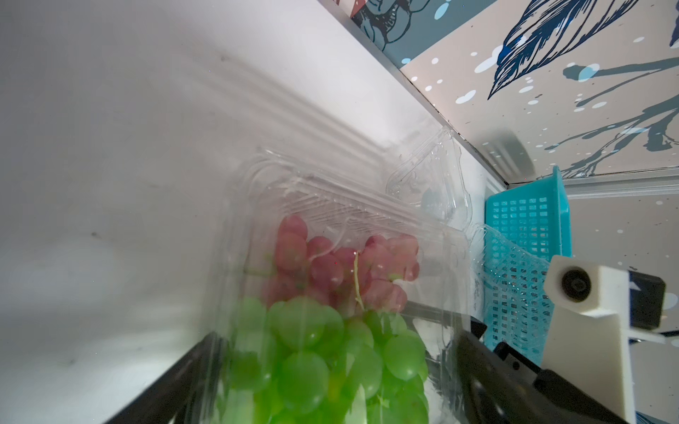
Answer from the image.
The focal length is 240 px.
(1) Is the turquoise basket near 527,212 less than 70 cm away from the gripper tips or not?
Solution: Yes.
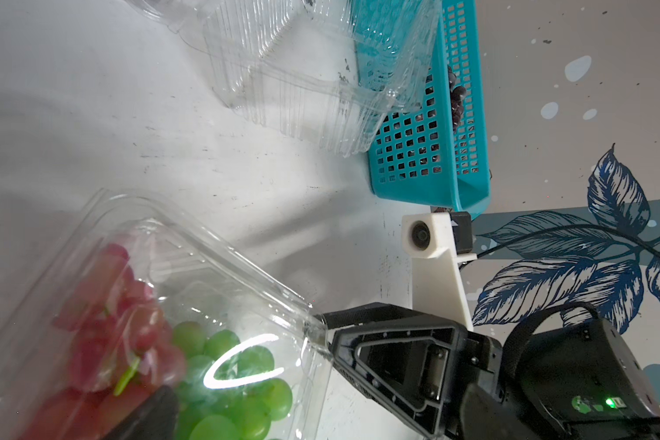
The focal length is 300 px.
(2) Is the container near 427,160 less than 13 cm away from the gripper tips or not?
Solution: No.
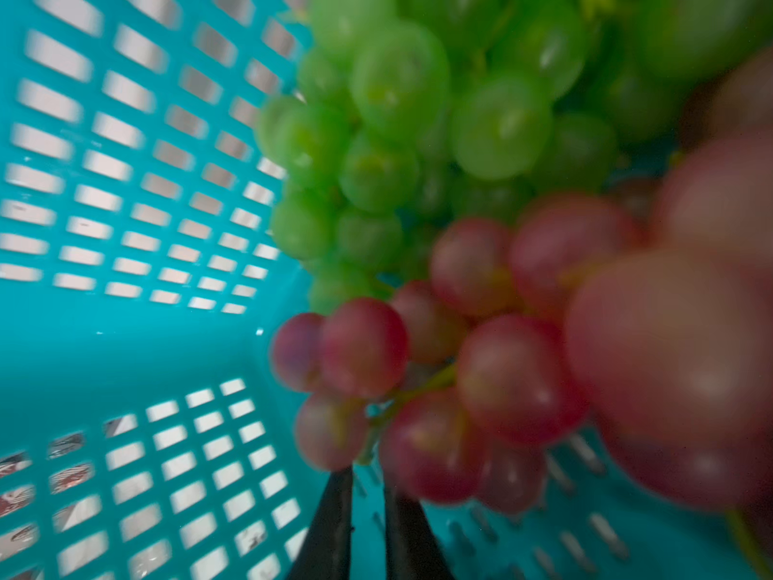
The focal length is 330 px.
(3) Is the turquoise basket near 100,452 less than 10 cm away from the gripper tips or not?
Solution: Yes.
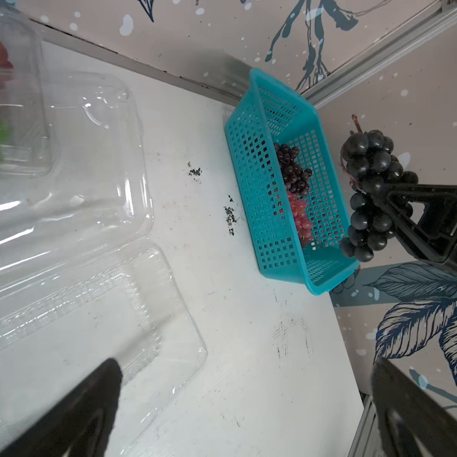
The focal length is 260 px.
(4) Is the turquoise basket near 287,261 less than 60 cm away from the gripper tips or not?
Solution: Yes.
